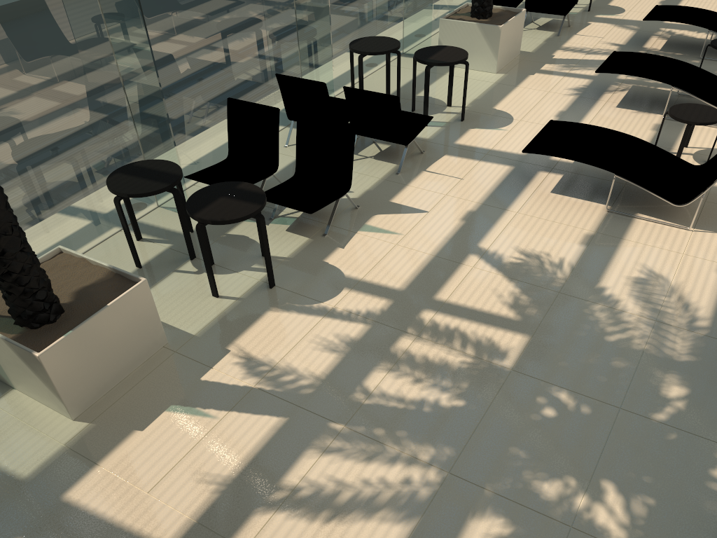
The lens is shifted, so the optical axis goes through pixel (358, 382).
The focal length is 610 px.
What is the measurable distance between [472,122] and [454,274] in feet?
11.4

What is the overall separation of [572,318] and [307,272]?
2.41m

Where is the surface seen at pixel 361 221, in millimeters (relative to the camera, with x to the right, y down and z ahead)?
(33, -1677, 6365)

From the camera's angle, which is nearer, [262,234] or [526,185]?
[262,234]

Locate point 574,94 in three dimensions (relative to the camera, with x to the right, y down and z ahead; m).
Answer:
(3.05, -4.08, 8.63)

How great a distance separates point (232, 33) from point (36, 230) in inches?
125

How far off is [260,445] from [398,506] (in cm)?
107

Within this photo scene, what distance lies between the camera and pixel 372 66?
945 cm

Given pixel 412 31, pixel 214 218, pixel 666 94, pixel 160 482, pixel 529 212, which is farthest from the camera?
pixel 412 31

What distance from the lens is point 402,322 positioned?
5.18m

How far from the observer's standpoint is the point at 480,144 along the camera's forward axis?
7578 millimetres

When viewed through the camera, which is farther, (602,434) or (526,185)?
(526,185)

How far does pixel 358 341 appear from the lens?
5024mm

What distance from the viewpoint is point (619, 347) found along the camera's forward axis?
4868 millimetres

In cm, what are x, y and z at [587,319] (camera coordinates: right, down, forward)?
(192, -53, 513)

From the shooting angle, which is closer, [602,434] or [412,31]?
[602,434]

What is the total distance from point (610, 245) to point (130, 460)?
4.73m

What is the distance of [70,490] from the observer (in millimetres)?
4053

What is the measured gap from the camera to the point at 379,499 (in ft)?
12.9

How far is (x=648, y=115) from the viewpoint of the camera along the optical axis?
26.3 feet

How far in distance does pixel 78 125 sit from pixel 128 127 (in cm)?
57

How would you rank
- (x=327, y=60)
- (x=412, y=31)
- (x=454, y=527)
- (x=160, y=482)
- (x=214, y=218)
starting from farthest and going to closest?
1. (x=412, y=31)
2. (x=327, y=60)
3. (x=214, y=218)
4. (x=160, y=482)
5. (x=454, y=527)

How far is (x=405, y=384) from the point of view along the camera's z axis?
465cm
